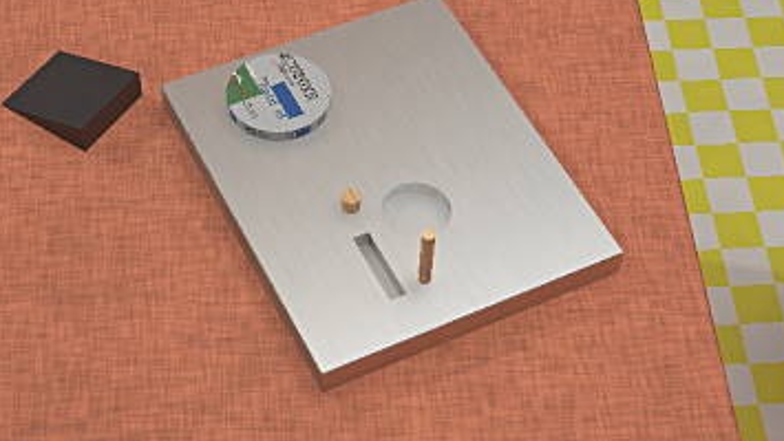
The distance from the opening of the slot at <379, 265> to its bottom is 9 millimeters.
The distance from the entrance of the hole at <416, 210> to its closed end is 7 millimeters.
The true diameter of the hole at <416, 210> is 34 millimeters.
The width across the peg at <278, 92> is 53 millimeters.
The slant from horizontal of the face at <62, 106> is 18°.
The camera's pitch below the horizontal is 53°.
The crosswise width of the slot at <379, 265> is 9 millimeters.
